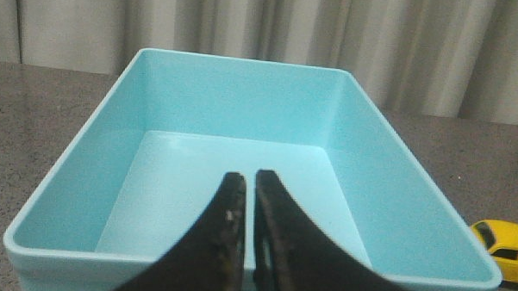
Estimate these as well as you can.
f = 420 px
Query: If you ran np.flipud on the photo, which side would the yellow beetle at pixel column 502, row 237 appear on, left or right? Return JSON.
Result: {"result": "right"}
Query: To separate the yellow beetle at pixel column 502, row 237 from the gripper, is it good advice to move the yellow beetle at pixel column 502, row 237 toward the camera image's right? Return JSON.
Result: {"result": "yes"}
